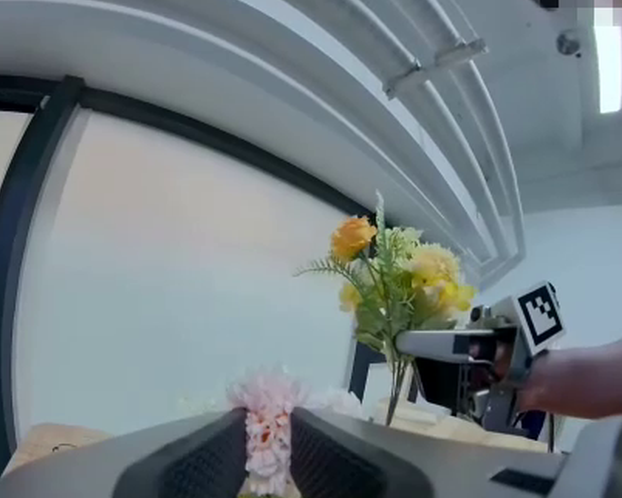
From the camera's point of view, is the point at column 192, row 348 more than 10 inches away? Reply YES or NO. YES.
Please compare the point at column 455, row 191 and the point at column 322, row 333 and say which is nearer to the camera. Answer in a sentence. The nearer one is the point at column 322, row 333.
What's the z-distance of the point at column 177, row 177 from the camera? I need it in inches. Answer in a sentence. It's 33 inches away.
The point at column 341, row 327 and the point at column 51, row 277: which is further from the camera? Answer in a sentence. The point at column 341, row 327 sits farther back.
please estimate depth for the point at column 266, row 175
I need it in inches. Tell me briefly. Roughly 44 inches from the viewpoint.
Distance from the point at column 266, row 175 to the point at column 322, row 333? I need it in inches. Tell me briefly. 34 inches or so.
